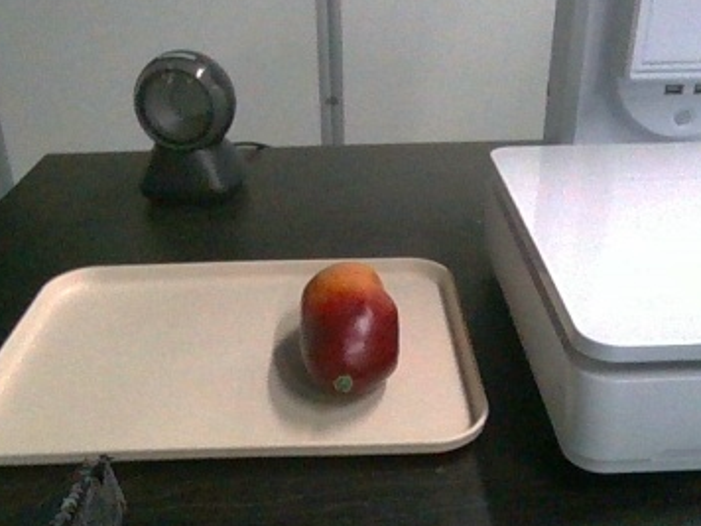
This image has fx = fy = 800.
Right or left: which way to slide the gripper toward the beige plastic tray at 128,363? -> left
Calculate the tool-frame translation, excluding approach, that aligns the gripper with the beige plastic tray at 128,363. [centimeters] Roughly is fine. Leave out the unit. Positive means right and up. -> [-16, -21]
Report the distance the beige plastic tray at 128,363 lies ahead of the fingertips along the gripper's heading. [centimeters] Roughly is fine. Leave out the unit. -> 35
